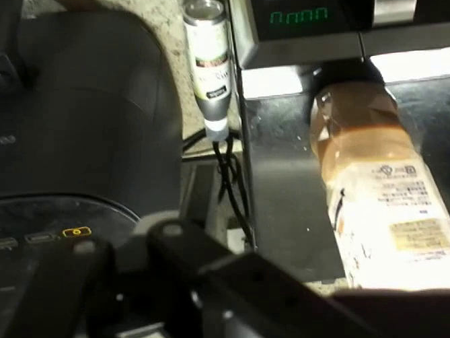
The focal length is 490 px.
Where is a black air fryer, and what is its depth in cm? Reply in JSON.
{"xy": [41, 163], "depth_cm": 42.6}
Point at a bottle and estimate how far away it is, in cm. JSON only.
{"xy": [403, 254], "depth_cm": 25.3}
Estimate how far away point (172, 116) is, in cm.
64.2
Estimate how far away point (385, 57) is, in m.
0.351
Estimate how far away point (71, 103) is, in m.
0.481
